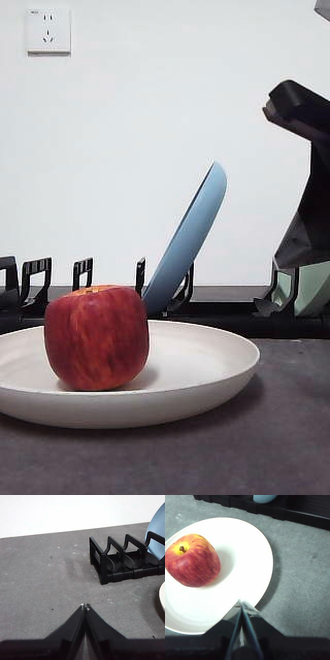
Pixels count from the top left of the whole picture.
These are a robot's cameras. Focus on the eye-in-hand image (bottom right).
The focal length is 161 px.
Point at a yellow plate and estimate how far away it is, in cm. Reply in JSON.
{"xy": [243, 553], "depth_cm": 26.9}
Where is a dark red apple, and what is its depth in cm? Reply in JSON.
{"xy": [191, 560], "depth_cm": 20.0}
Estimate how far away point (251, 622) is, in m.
0.09
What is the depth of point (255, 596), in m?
0.21
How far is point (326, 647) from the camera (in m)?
0.05
